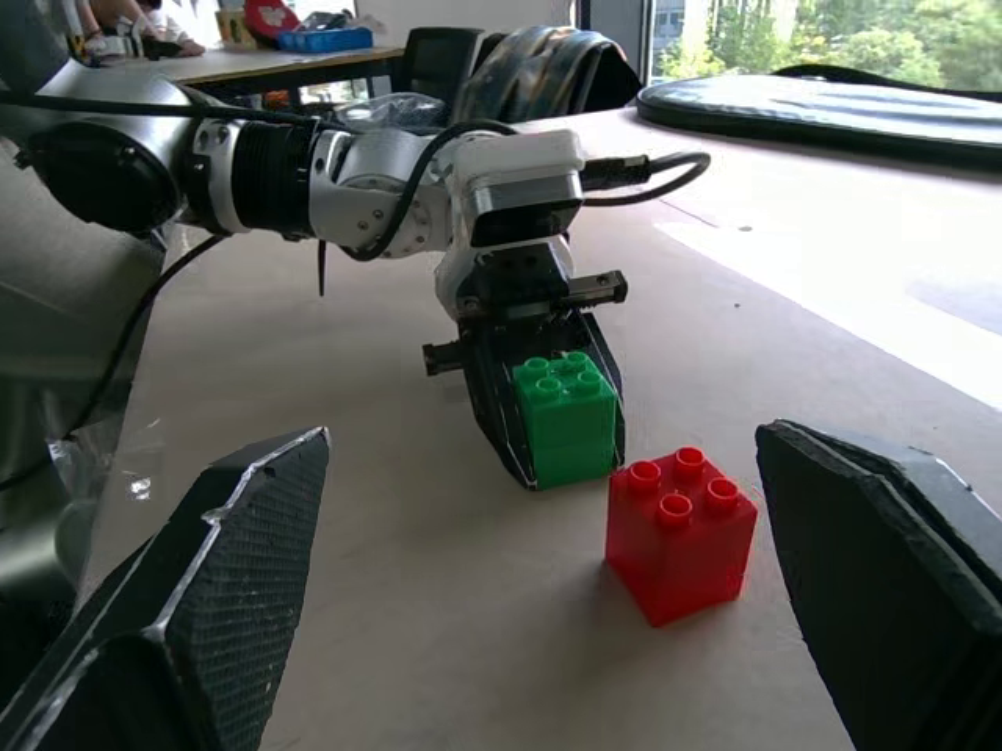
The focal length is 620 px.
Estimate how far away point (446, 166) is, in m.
0.305
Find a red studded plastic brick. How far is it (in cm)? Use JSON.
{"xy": [680, 528], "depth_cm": 16.6}
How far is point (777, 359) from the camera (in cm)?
28.9
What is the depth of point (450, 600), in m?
0.194
